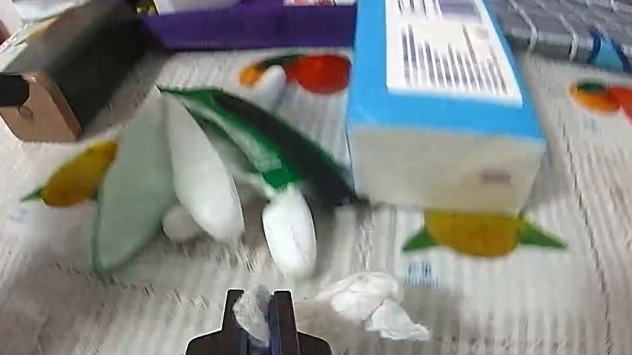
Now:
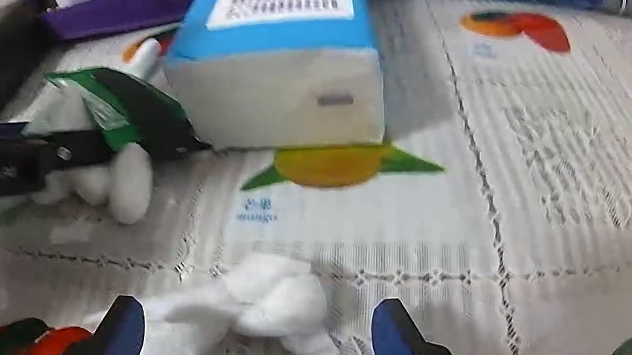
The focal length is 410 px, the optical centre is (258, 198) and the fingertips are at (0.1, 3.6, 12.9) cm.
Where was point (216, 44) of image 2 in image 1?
[399, 111]
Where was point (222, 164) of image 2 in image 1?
[376, 220]
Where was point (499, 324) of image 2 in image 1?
out of view
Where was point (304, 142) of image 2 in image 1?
[451, 206]
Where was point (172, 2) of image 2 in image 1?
[287, 27]
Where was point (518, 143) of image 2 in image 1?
[620, 224]
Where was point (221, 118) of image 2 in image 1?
[387, 179]
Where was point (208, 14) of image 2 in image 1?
[384, 72]
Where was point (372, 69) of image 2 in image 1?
[536, 156]
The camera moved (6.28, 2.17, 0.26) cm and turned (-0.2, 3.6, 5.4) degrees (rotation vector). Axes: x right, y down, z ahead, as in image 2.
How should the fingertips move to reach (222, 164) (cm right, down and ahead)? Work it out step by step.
Same point in image 1: (376, 220)
Lens distortion: small
With the camera's turn undone = (376, 220) rotated by (0.2, -3.6, -5.4) degrees = (350, 208)
Disparity in x = 350 − 222 = 128 px
Pixels from centre = 350 − 258 = 92 px
Depth = (focal length × move right − pixels from centre × move ahead) / disparity = (410 × 6.28 − 92 × 0.26) / 128 = (2574.8 − 23.92) / 128 = 2550.88 / 128 = 19.9 cm
Right of the camera = (x − centre x) × depth / focal length = (222 − 258) × 19.9 / 410 = -1.7 cm
Down from the camera = (y − centre y) × depth / focal length = (164 − 198) × 19.9 / 410 = -1.7 cm
Offset = (right, down, depth) − fingertips = (-1.7, -1.7, 19.9) − (0.1, 3.6, 12.9) = (-1.8, -5.3, 7.0) cm
Would the fingertips close on that exact spot? no
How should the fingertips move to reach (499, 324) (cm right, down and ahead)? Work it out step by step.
Same point in image 1: out of view, so can't triangulate
Depth by eye ≈ 11.9 cm
Right of the camera ≈ 8.3 cm
Down from the camera ≈ 4.3 cm
Offset = (right, down, depth) − fingertips = (8.3, 4.3, 11.9) − (0.1, 3.6, 12.9) = (8.2, 0.7, -1.0) cm
Would the fingertips close on that exact spot? no
